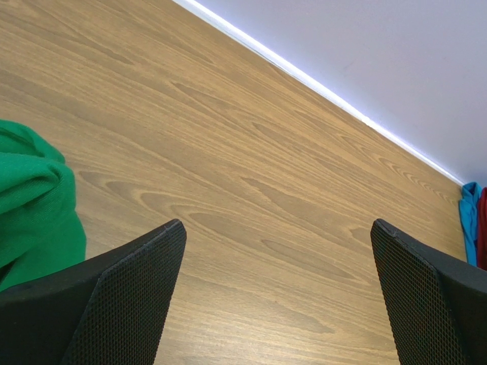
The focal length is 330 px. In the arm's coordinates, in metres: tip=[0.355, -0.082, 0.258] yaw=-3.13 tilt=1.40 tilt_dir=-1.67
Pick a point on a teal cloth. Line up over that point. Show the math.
Teal cloth: at (23, 229)
Where the gripper would land: (154, 303)
Offset right in the image ≈ -0.098 m
Offset up in the image ≈ 0.002 m
Image right, in the arm's axes = (cos(yaw), sin(yaw)) = (cos(-3.13), sin(-3.13)) = (-1.000, -0.012)
Image up, in the arm's axes = (-sin(yaw), cos(yaw)) = (0.012, -1.000)
Move = offset right × image right + offset up × image up = -0.098 × (-1.000, -0.012) + 0.002 × (0.012, -1.000) = (0.098, -0.001) m
New position = tip + move = (0.355, -0.082) + (0.098, -0.001) = (0.453, -0.083) m
Length of the move = √(0.098² + (-0.001)²) = 0.098 m
Lined up before the move (within 0.02 m)? 0.098 ≥ 0.02, so no
